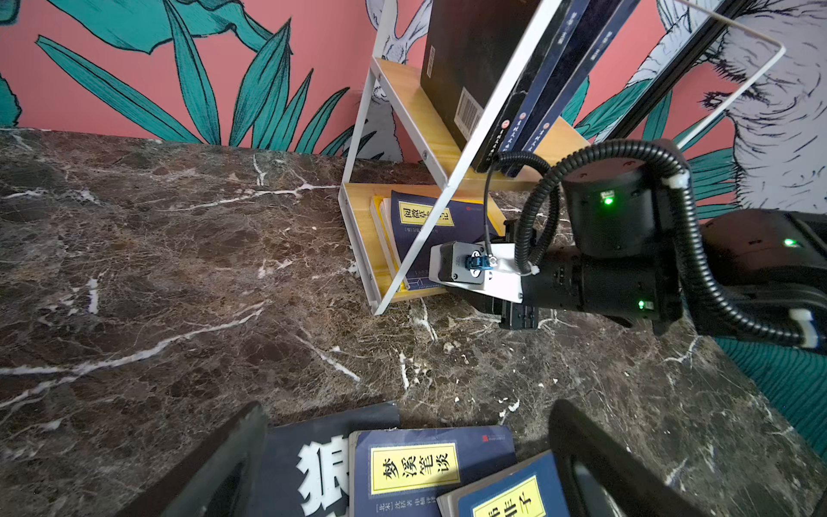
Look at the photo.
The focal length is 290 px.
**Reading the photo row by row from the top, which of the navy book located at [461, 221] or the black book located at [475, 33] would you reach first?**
the black book

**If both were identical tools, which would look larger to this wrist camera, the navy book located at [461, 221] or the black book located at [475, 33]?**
the black book

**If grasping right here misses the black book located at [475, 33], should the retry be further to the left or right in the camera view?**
right

